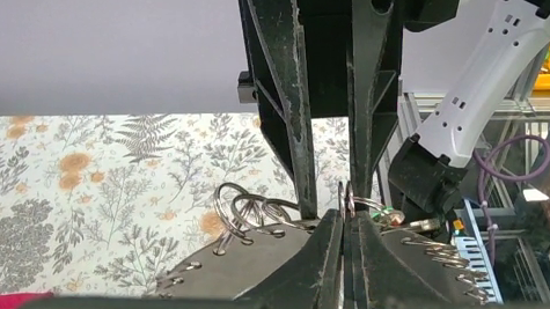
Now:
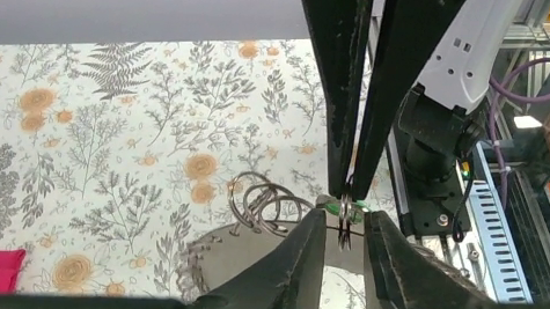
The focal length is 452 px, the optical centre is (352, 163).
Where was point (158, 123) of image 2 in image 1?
[178, 183]
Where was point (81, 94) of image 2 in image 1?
[113, 157]
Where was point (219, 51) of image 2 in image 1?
[236, 122]
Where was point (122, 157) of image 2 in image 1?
[144, 213]
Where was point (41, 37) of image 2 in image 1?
[82, 110]
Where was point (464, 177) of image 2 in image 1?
[455, 234]
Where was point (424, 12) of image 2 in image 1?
moved
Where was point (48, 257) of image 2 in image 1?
hidden
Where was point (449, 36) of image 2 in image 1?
[430, 106]
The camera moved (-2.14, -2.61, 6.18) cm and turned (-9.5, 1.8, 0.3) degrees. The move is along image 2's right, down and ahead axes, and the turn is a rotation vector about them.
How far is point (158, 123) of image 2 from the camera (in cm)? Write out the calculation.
Match in image 1: (178, 183)
Lens distortion: small
With the camera's turn undone = (178, 183) rotated by (9.5, -1.8, -0.3) degrees = (160, 109)
Parallax in y = 109 - 123 = -14 px
Pixels from centre = 109 - 163 = -54 px
Depth = (focal length * move down - pixels from centre * move ahead) / parallax = (452 * (-2.61) - (-54) * 6.18) / (-14) = (-1179.72 - (-333.72)) / (-14) = -846 / (-14) = 60.4 cm
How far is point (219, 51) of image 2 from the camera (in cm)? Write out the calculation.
Match in image 1: (236, 122)
Lens distortion: small
With the camera's turn undone = (236, 122) rotated by (9.5, -1.8, -0.3) degrees = (217, 45)
Parallax in y = 45 - 51 = -6 px, too small to triangulate
Estimated depth ≈ 70.0 cm
